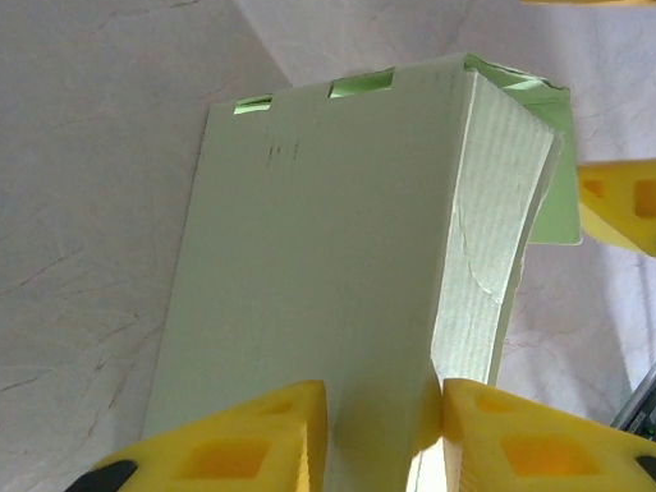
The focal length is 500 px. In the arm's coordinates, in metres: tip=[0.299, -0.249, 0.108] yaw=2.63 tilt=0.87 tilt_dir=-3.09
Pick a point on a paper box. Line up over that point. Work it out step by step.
Paper box: at (321, 293)
Where the gripper would land: (381, 407)
Gap right in the image ≈ 0.000 m
Gap up in the image ≈ 0.019 m
Image right, in the arm's axes = (cos(yaw), sin(yaw)) = (cos(2.63), sin(2.63)) = (-0.872, 0.490)
Image up, in the arm's axes = (-sin(yaw), cos(yaw)) = (-0.490, -0.872)
Move = gap right * image right + gap up * image up = 0.000 * (-0.872, 0.490) + 0.019 * (-0.490, -0.872) = (-0.009, -0.017) m
Goal = tip + move = (0.299, -0.249) + (-0.009, -0.017) = (0.290, -0.266) m
Distance to move = sqrt((-0.009)^2 + (-0.017)^2) = 0.019 m
Already lined up (within 0.02 m)? 0.019 < 0.02, so yes
